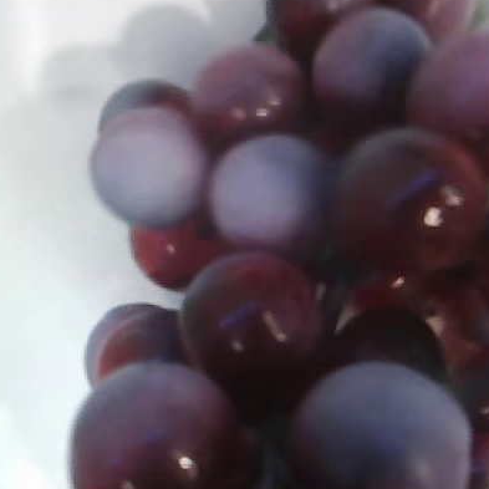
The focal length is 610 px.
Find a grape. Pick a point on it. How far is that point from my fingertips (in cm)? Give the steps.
Where the fingertips would meet: pixel (258, 421), depth ≈ 12.0 cm
Grape: pixel (148, 158), depth ≈ 9.5 cm
Forward = object depth - fingertip depth = 9.5 - 12.0 = -2.5 cm
Right of the fingertips ≈ -1.7 cm
Down from the fingertips ≈ -4.7 cm
Total distance = √(forward² + right² + down²) = √((-2.5)² + (-1.7)² + (-4.7)²) = 5.6 cm
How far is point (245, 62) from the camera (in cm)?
9.7
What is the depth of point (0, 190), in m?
0.137
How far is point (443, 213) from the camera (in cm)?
7.7
